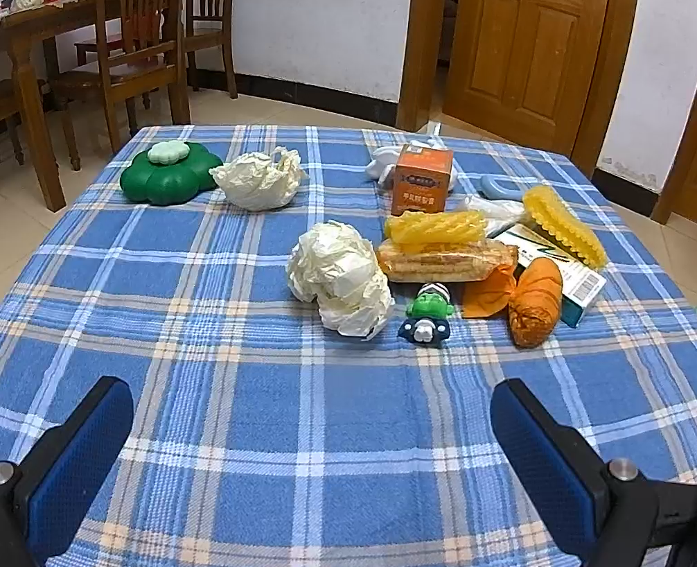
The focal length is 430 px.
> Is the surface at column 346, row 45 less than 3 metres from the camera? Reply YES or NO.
YES.
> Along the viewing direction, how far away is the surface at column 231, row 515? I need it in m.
The surface at column 231, row 515 sits about 0.165 metres away.
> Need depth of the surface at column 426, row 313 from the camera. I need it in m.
Roughly 0.252 metres.
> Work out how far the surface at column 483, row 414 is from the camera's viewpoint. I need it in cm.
The depth is 21.6 centimetres.
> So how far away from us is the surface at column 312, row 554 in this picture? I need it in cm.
I'd estimate 15.5 centimetres.
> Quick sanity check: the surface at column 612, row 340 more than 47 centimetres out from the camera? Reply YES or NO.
NO.
